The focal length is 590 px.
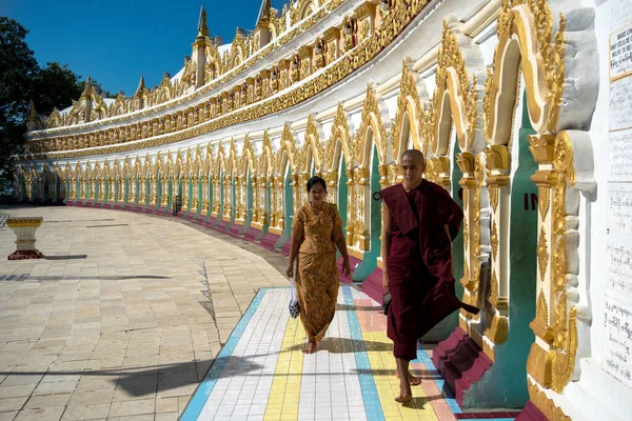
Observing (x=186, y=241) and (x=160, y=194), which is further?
(x=160, y=194)

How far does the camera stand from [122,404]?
446cm

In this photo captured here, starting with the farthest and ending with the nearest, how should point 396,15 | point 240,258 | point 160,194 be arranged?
1. point 160,194
2. point 240,258
3. point 396,15

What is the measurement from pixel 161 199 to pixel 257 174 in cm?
1481

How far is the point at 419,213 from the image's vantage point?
425 cm

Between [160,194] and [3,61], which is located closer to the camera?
[160,194]

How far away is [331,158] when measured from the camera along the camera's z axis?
36.3 feet

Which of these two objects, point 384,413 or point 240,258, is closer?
point 384,413

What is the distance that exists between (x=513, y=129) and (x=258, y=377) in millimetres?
2906

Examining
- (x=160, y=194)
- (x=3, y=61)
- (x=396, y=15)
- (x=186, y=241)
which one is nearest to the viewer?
(x=396, y=15)

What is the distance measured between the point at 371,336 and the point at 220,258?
7.35m

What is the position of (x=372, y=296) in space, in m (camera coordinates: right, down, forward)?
(0.79, 1.21, 8.30)

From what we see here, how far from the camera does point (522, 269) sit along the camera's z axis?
13.9 ft

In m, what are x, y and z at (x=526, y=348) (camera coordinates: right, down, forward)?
(1.52, 1.00, 4.25)

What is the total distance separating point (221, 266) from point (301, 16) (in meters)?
6.27

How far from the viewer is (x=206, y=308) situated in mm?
7863

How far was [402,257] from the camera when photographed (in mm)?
4277

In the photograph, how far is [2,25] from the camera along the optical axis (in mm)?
50406

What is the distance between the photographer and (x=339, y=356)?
5.66 meters

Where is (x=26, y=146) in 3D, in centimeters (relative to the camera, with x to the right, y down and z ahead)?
(-2269, -500, 4628)

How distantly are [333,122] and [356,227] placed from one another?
2286mm

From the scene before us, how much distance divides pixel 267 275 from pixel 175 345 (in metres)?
4.77

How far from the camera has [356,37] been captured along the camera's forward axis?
416 inches
